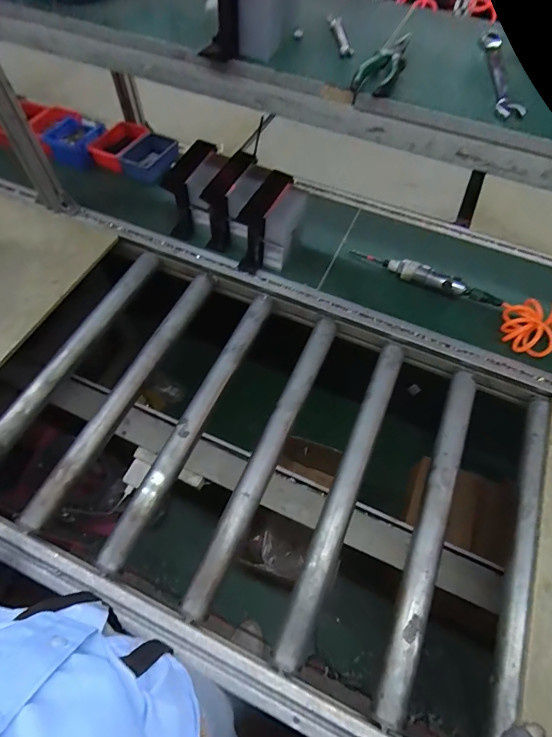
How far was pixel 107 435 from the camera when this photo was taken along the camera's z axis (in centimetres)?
74.0

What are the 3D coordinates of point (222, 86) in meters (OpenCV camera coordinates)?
(-0.081, -0.427, 0.597)

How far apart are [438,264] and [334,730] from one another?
2.856 feet

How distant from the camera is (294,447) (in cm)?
141.2

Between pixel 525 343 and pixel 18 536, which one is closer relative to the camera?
pixel 18 536

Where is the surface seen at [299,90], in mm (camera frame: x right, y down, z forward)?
(31, -376, 533)

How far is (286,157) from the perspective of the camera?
1070 mm

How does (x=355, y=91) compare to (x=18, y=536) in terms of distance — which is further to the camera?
(x=18, y=536)

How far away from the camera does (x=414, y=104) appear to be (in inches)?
19.34

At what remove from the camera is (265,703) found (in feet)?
1.71

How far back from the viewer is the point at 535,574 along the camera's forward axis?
23.62 inches

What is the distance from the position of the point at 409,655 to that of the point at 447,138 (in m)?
0.71

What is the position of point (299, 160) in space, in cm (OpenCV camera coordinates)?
(6.4, -57.5, 109.3)

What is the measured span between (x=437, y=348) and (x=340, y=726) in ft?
2.08

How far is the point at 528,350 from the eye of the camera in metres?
0.77

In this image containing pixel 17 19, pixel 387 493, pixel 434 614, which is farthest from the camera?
pixel 387 493

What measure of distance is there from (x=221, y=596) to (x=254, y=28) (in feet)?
4.38

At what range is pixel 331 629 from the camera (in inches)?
46.07

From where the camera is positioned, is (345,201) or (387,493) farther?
(387,493)

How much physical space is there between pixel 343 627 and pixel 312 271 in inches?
40.53

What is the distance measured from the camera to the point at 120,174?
39.71 inches

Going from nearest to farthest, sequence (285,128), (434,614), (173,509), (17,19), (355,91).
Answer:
(355,91) → (17,19) → (285,128) → (434,614) → (173,509)

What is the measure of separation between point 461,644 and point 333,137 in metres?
1.41
